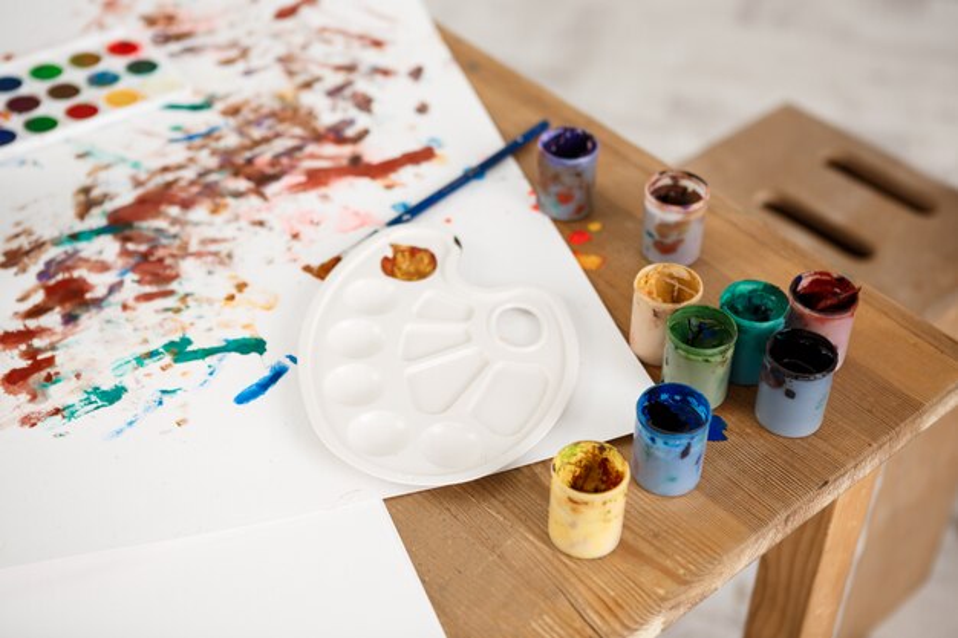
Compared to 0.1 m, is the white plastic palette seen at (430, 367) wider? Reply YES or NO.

YES

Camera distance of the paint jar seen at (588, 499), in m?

That's 0.817 m.

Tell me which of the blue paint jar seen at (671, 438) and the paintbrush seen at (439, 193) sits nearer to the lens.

Should be the blue paint jar.

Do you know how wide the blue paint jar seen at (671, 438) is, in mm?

roughly 36 mm

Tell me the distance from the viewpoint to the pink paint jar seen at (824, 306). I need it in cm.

I'd estimate 92.4 cm.

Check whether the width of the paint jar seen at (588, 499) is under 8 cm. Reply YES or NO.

YES

